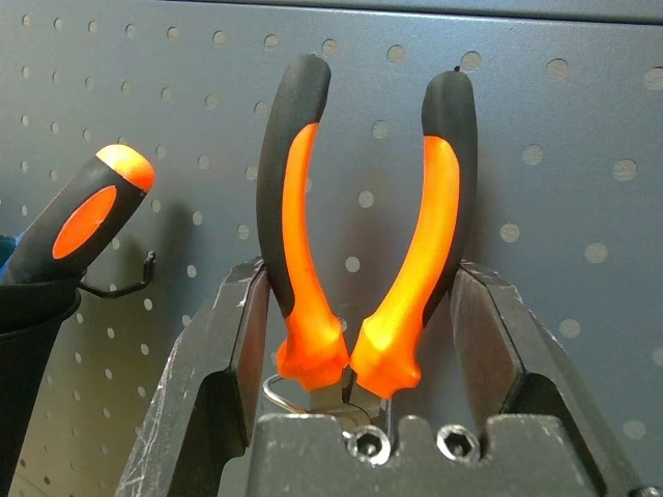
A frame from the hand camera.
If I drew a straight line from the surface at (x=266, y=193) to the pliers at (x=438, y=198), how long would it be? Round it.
5 centimeters.

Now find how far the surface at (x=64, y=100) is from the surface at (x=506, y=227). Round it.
22 centimeters.

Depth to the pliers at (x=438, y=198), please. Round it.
12 centimeters.

